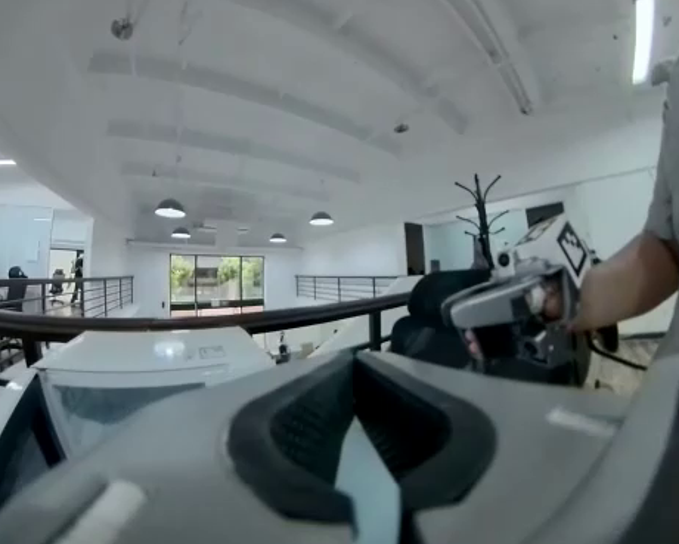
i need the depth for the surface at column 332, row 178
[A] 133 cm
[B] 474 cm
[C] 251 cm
[B]
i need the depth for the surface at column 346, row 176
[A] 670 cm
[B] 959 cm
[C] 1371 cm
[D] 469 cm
[D]
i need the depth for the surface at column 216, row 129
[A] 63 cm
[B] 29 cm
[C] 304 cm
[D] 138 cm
[C]
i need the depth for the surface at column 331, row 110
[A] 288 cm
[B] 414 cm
[A]
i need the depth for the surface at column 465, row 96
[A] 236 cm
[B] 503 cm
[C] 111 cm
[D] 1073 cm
[A]
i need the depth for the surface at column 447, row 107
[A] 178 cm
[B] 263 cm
[B]
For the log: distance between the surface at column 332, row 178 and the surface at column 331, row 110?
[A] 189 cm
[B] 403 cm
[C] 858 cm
[A]
